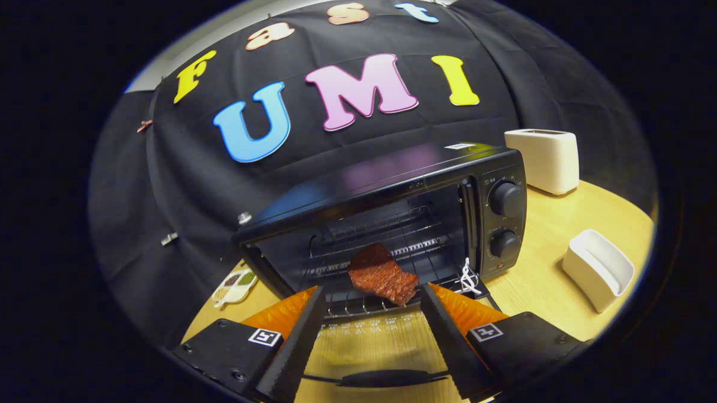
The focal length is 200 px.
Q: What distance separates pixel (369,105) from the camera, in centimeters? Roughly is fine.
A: roughly 63 cm
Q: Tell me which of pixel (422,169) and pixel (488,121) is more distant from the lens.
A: pixel (488,121)
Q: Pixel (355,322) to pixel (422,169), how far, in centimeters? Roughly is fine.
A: roughly 23 cm
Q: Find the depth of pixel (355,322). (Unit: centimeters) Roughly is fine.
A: roughly 21 cm
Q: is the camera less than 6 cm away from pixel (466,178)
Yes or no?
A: no
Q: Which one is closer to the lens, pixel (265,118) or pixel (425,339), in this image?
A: pixel (425,339)
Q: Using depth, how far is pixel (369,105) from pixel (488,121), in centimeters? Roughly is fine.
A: roughly 52 cm
